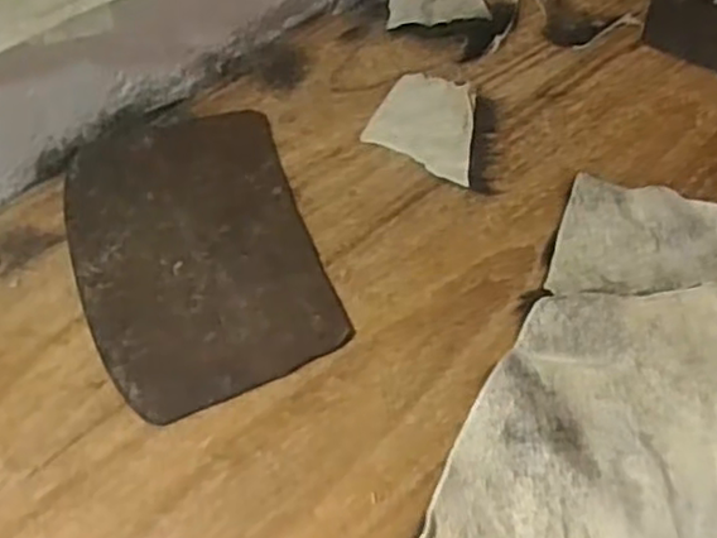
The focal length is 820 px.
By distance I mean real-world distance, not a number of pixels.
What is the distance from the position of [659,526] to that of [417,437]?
4.72 inches

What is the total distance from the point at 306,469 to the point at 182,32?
305 mm

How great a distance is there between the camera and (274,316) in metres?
0.45

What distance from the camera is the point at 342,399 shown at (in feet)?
1.39

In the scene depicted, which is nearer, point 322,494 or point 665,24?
point 322,494

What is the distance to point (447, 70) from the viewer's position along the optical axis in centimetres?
56.7

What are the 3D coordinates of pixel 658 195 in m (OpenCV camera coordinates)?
(0.177, -0.044, 0.474)

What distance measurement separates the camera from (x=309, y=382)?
42.9 cm

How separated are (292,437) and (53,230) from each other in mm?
205

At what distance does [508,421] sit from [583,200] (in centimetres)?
15.8

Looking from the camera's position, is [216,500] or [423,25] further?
[423,25]

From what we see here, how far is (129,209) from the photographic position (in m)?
0.51

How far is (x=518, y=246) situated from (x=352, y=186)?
0.365ft

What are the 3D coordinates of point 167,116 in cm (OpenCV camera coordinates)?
(-12.7, -10.2, 56.2)

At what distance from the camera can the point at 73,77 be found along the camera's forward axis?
0.51 m

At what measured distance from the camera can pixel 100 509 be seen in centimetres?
39.8

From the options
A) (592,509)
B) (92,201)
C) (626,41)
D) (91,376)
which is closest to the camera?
(592,509)

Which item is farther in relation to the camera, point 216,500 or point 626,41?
point 626,41

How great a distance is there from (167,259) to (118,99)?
0.422 ft

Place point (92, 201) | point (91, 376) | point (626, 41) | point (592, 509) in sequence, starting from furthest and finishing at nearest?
point (626, 41)
point (92, 201)
point (91, 376)
point (592, 509)

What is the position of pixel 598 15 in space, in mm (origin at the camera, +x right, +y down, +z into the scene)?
(175, -185, 590)

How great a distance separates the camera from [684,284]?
1.430 feet

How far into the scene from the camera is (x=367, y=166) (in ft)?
1.71
